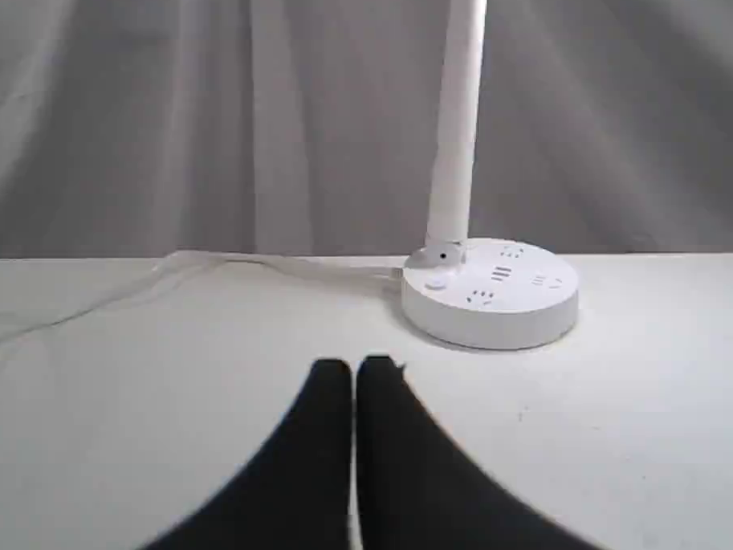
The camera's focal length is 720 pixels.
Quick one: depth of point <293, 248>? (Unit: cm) 147 cm
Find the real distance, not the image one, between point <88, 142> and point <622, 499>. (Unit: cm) 130 cm
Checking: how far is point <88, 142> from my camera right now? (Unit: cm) 143 cm
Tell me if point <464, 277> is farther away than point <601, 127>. no
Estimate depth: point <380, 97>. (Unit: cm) 136 cm
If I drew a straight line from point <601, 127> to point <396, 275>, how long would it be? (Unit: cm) 98 cm
